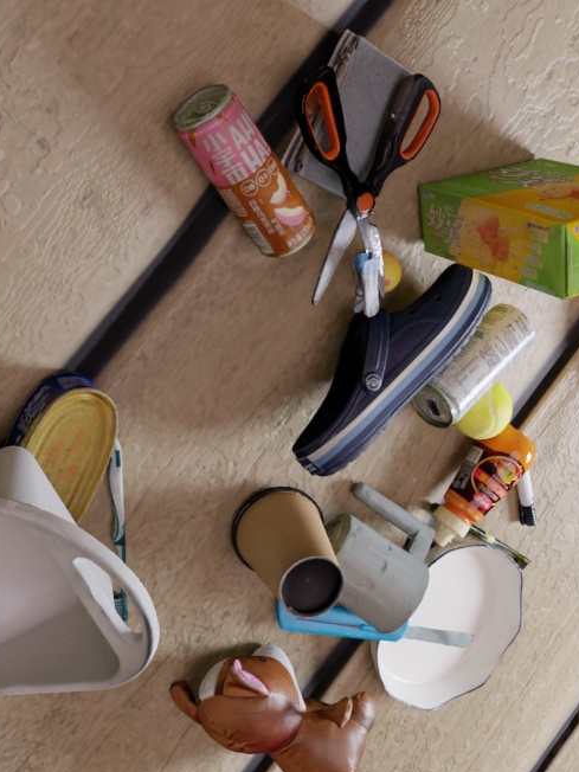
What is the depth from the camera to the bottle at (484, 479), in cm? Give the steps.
Edges: (529, 438), (434, 542)
True size parallel to the image plane ≈ 15.2 cm
Apparent size = sqrt((529 - 434)^2 + (542 - 438)^2) = 141 px
Focal length ≈ 1090 px
Distance = focal length * true size / apparent size = 1090 * 15.2 / 141 = 117.5 cm
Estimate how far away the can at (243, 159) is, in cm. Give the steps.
Edges: (193, 93), (297, 251)
True size parallel to the image plane ≈ 15.9 cm
Apparent size = sqrt((297 - 193)^2 + (251 - 93)^2) = 189 px
Distance = focal length * true size / apparent size = 1090 * 15.9 / 189 = 91.7 cm
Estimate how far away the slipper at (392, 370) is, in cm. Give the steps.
Edges: (479, 272), (297, 462)
True size parallel to the image plane ≈ 24.9 cm
Apparent size = sqrt((479 - 297)^2 + (462 - 272)^2) = 263 px
Distance = focal length * true size / apparent size = 1090 * 24.9 / 263 = 103.2 cm
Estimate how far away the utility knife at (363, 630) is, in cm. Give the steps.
Edges: (276, 615), (474, 636)
True size parallel to the image plane ≈ 20.8 cm
Apparent size = sqrt((474 - 276)^2 + (636 - 615)^2) = 199 px
Distance = focal length * true size / apparent size = 1090 * 20.8 / 199 = 113.9 cm
